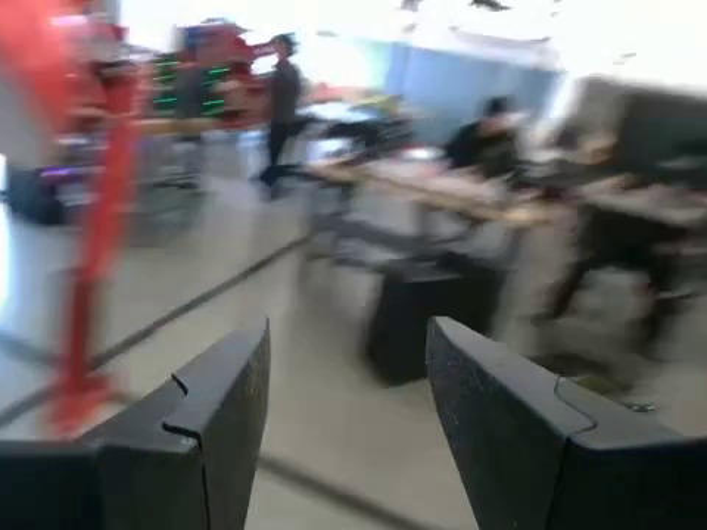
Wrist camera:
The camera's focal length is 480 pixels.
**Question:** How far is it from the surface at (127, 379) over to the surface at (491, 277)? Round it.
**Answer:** 173 centimeters

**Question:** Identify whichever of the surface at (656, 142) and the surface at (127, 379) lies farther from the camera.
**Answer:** the surface at (656, 142)

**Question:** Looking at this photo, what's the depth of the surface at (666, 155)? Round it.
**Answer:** 251 centimeters

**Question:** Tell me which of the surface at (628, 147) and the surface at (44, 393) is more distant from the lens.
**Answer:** the surface at (628, 147)

